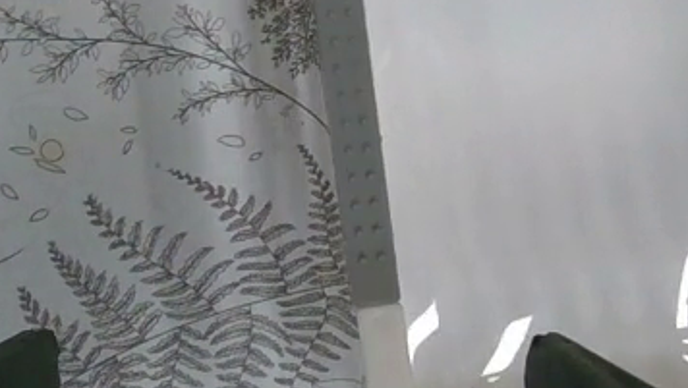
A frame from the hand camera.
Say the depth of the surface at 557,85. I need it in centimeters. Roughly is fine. Roughly 29 centimeters.
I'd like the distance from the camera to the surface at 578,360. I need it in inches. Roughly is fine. About 5 inches.
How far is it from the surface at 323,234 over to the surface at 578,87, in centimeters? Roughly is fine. Close to 10 centimeters.
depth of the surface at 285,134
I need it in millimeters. About 276 millimeters.
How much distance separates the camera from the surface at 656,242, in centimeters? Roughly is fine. The depth is 29 centimeters.
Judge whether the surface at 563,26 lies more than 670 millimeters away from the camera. No
